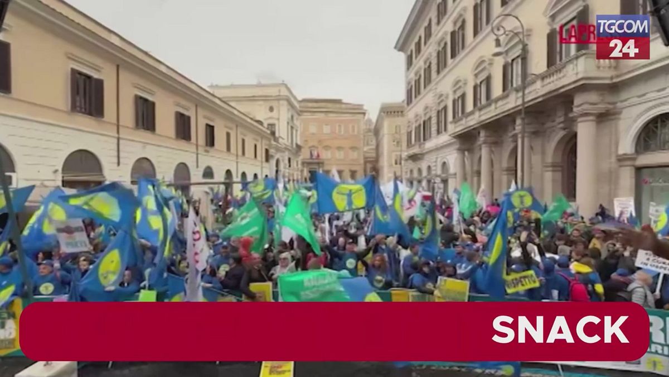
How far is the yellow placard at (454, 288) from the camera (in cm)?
532.0
